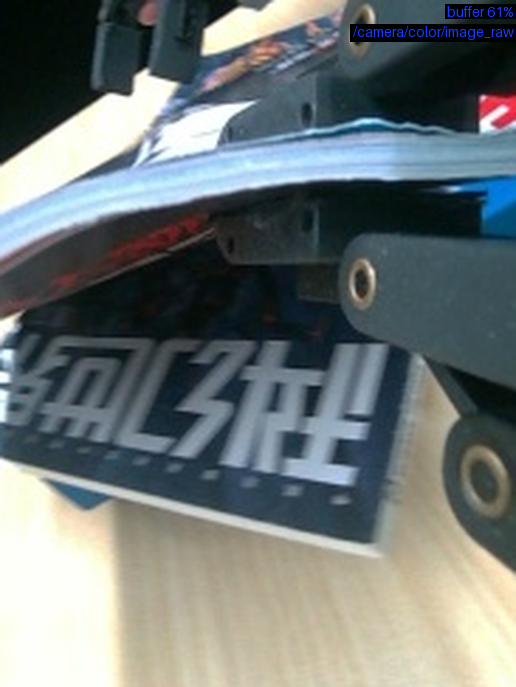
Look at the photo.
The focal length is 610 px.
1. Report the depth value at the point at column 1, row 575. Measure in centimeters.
approximately 26.3 cm
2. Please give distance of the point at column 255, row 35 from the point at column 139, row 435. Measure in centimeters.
approximately 39.4 cm
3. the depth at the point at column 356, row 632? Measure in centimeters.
approximately 19.0 cm
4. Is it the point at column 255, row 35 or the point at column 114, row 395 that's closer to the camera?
the point at column 114, row 395
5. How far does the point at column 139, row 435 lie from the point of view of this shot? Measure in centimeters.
approximately 19.7 cm
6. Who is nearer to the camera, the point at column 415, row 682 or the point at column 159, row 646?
the point at column 415, row 682
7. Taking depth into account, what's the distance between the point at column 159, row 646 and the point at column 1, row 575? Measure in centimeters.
approximately 8.8 cm
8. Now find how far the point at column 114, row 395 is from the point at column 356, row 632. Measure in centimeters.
approximately 10.4 cm
